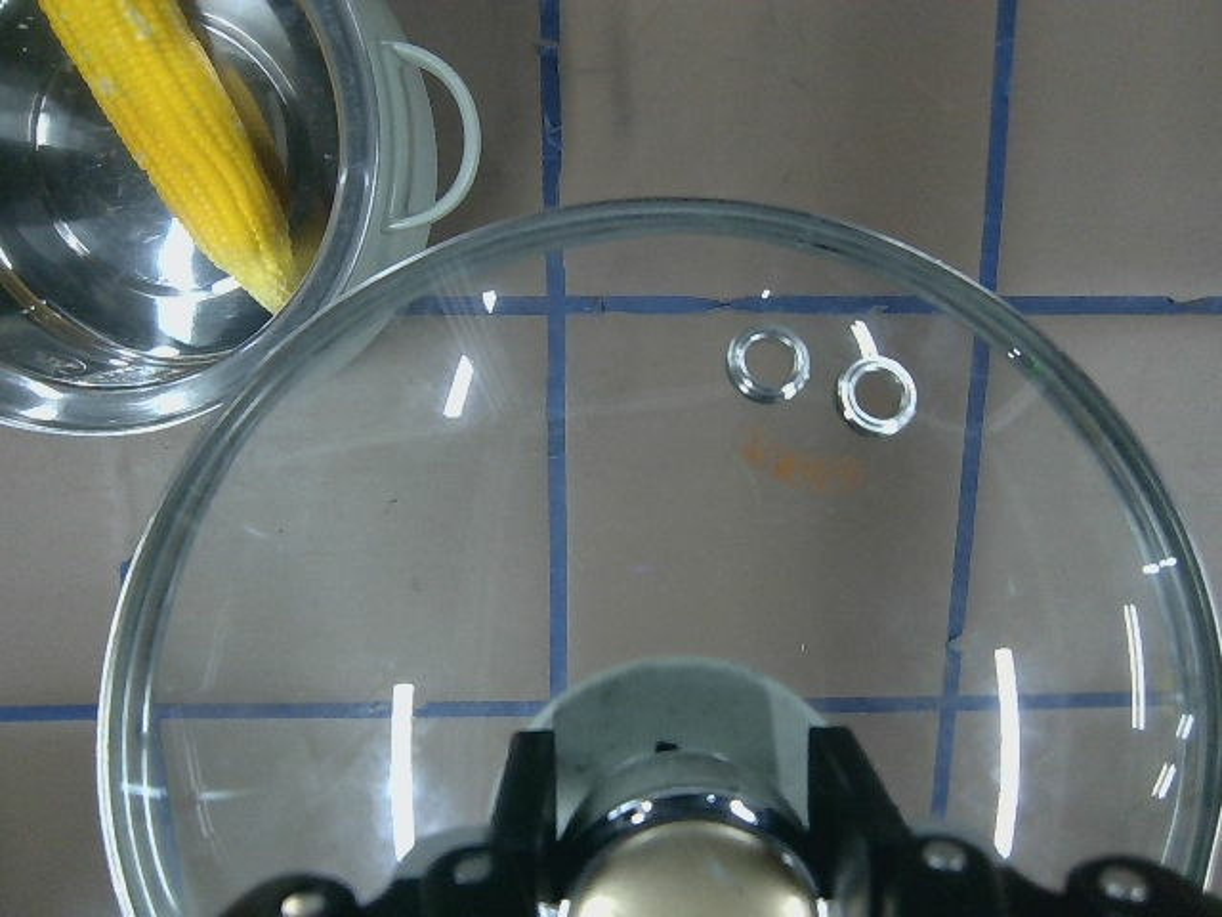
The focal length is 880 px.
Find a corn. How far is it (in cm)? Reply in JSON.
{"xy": [138, 56], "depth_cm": 36.4}
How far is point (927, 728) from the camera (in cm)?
53.2
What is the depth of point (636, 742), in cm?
15.5
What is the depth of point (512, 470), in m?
0.473
